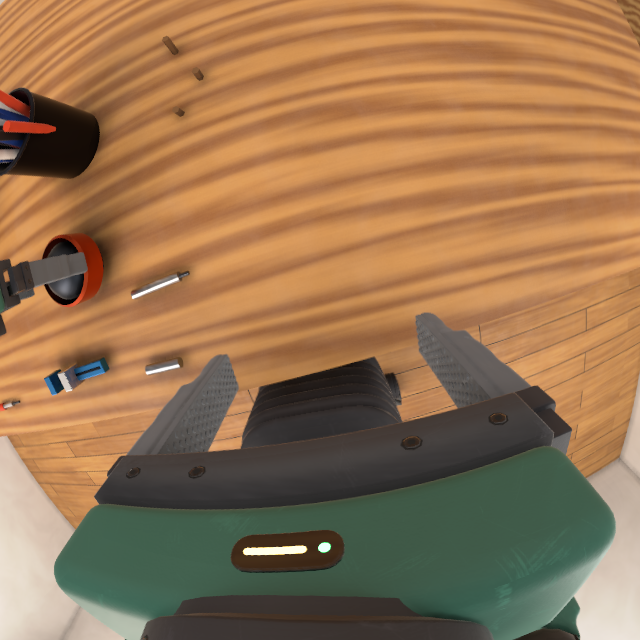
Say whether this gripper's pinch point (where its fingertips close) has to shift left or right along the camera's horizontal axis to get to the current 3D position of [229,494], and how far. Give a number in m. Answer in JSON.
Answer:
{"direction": "left", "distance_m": 0.021}

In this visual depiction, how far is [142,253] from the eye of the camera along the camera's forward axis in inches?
15.18

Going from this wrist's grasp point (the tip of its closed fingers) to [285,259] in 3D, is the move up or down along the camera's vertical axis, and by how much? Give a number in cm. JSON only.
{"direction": "up", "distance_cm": 9.4}

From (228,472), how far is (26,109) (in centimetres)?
43.6

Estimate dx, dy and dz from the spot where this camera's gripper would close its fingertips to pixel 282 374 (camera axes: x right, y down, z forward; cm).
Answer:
(-5.3, 5.4, 24.7)

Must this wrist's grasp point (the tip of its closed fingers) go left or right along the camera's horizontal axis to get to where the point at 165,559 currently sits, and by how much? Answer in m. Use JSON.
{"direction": "left", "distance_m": 0.030}

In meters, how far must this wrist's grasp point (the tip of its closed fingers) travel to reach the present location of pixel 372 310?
0.231

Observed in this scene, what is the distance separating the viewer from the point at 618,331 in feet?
3.979

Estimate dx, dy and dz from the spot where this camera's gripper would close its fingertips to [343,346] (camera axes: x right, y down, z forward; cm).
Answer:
(2.9, 1.5, 23.4)

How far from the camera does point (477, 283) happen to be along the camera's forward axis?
39.1cm

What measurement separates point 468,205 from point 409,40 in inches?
9.46

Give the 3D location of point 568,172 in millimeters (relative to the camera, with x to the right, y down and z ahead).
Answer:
(365, -217, 339)

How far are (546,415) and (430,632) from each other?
0.226 feet

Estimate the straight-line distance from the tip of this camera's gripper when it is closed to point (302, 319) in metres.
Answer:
0.227

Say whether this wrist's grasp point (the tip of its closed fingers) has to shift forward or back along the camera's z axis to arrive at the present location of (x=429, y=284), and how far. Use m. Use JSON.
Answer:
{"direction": "forward", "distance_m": 0.209}

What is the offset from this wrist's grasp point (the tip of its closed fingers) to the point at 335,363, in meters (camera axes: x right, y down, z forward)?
(0.019, 0.038, 0.241)

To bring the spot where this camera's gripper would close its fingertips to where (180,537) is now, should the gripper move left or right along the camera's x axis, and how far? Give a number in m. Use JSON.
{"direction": "left", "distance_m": 0.028}

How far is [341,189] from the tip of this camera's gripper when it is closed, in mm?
250

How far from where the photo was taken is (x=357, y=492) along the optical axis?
0.055 m

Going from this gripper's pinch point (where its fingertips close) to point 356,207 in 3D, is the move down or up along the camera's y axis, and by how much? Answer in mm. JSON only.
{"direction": "up", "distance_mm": 154}
